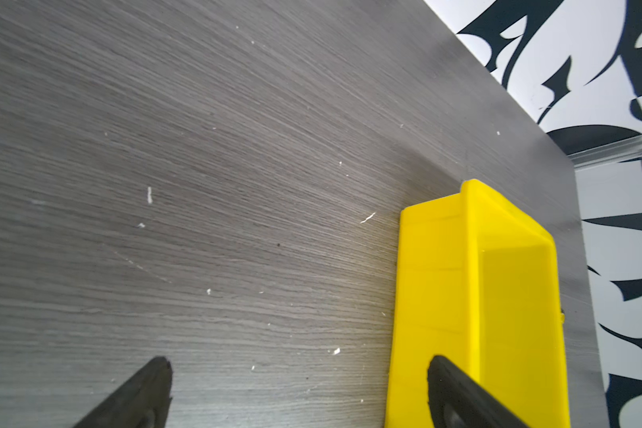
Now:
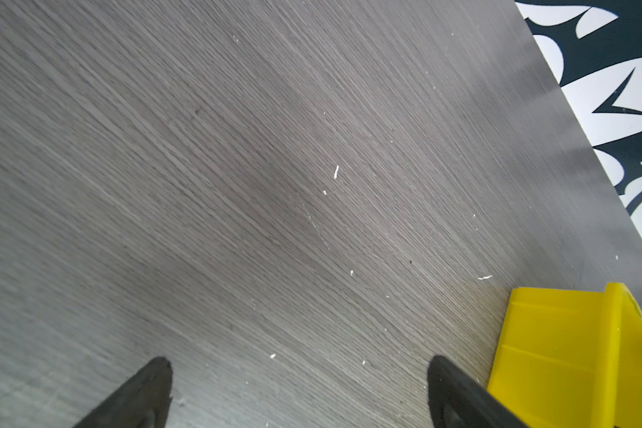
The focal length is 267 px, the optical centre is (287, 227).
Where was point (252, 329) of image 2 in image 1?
hidden
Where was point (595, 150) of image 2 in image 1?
[459, 35]
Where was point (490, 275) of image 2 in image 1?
[373, 212]
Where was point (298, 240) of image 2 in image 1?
[127, 292]
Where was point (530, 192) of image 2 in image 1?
[398, 110]
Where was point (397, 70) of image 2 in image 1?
[198, 41]
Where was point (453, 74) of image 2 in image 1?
[275, 18]
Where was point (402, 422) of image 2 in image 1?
[313, 395]
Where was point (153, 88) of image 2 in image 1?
out of view
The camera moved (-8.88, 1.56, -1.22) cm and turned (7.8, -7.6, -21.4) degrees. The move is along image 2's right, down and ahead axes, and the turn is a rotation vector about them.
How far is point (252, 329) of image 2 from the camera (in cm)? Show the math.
Match in image 1: hidden, so can't triangulate
Estimated depth ~ 15.2 cm
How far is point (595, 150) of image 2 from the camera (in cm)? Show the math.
Match in image 1: (459, 35)
Lens distortion: small, but non-square pixels can throw off triangulation
Estimated depth ~ 45.1 cm
